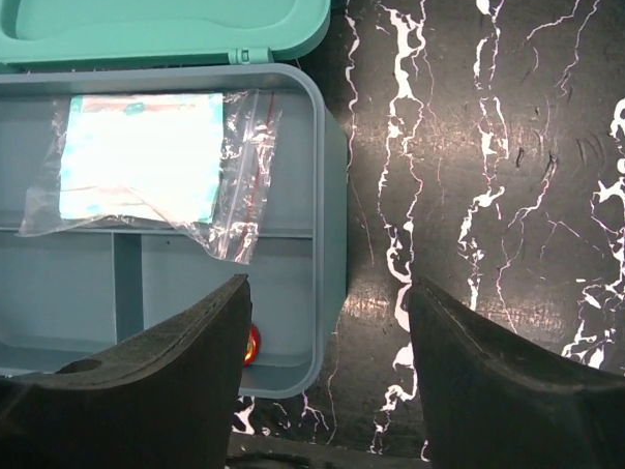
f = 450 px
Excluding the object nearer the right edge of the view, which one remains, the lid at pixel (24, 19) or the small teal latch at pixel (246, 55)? the lid
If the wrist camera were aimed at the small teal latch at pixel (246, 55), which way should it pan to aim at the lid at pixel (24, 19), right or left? left
